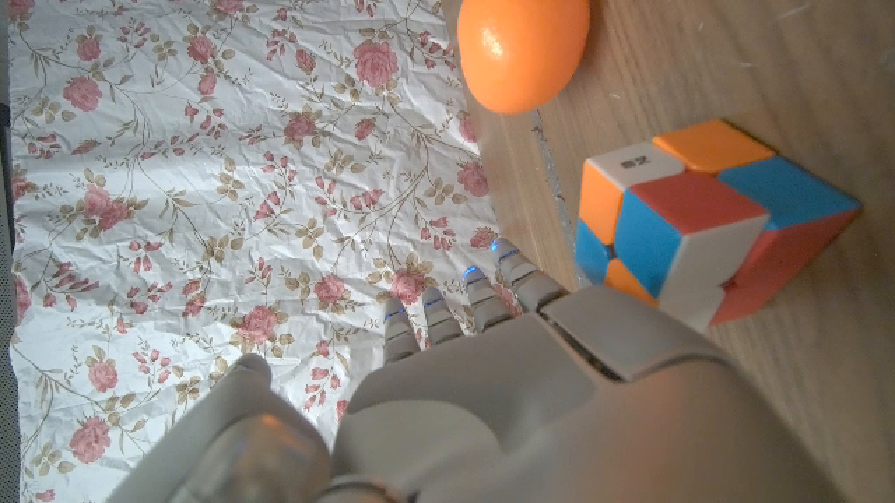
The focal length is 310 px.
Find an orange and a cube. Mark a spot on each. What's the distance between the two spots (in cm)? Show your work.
Orange: pixel (525, 49), depth: about 15.9 cm
Cube: pixel (706, 215), depth: about 8.8 cm
Difference across the image: about 9.3 cm
Depth difference = 15.9 - 8.8 = 7.1 cm
Total distance = sqrt(difference across the image^2 + depth difference^2) = sqrt(9.3^2 + 7.1^2) = 11.7 cm
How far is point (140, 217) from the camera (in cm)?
55.2
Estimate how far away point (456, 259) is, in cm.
52.4
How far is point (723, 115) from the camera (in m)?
0.117
